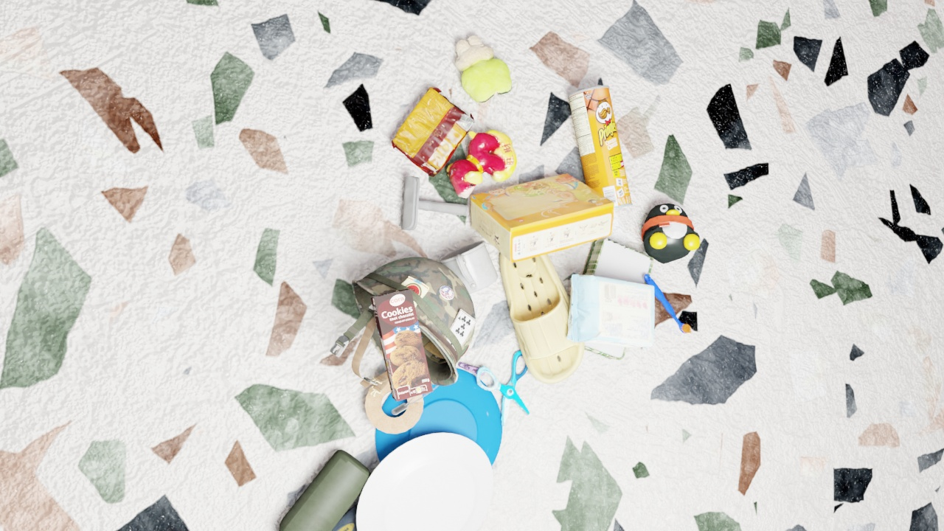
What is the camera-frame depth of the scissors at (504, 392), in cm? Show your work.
Edges: (478, 369), (503, 426)
Actual size parallel to the image plane ≈ 10.9 cm
Size in pixels = √((503 - 478)² + (426 - 369)²) = 62 px
Focal length ≈ 680 px
Distance = focal length · actual size / size in pixels = 680 · 10.9 / 62 = 119.5 cm
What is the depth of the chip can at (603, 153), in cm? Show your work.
Edges: (592, 87), (616, 205)
Actual size parallel to the image plane ≈ 21.6 cm
Size in pixels = √((616 - 592)² + (205 - 87)²) = 120 px
Distance = focal length · actual size / size in pixels = 680 · 21.6 / 120 = 122.4 cm
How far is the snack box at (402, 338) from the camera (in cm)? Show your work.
Edges: (391, 293), (414, 398)
Actual size parallel to the image plane ≈ 14.6 cm
Size in pixels = √((414 - 391)² + (398 - 293)²) = 107 px
Distance = focal length · actual size / size in pixels = 680 · 14.6 / 107 = 92.8 cm
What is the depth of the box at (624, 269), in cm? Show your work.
Edges: (624, 245), (591, 352)
Actual size parallel to the image plane ≈ 20.3 cm
Size in pixels = √((624 - 591)² + (352 - 245)²) = 112 px
Distance = focal length · actual size / size in pixels = 680 · 20.3 / 112 = 123.2 cm
